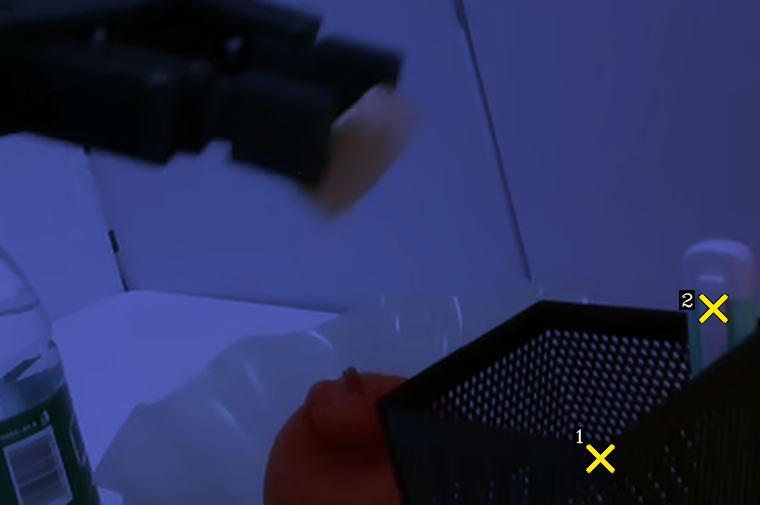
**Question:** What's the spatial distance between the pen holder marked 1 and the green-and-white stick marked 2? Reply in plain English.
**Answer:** Estimated: 2.3 inches.

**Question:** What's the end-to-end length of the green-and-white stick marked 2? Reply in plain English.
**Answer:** About 1.1 inches.

